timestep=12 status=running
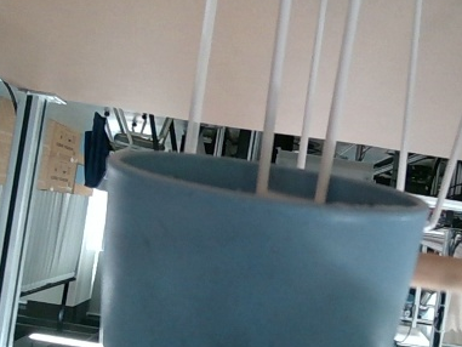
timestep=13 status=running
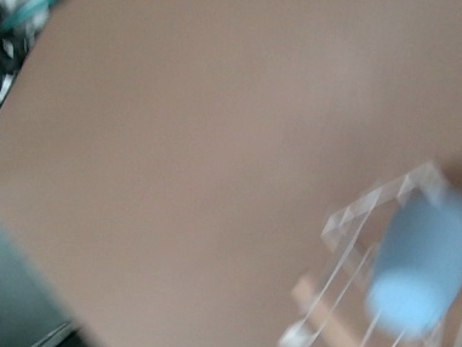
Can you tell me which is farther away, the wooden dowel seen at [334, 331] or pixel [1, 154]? pixel [1, 154]
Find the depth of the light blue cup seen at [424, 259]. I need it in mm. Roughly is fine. 320
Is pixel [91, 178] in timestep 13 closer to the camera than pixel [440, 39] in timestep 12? no
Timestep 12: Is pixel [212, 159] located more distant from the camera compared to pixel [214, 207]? yes
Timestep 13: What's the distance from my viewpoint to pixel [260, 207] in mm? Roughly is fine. 570
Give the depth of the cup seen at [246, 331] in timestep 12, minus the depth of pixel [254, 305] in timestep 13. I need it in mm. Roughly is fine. -554
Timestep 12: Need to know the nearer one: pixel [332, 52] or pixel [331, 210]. pixel [331, 210]
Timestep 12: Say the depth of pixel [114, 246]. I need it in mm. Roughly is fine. 105
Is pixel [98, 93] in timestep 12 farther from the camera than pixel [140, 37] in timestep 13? yes
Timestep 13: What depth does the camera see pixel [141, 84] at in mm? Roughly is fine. 591
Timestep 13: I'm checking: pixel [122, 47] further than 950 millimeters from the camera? no
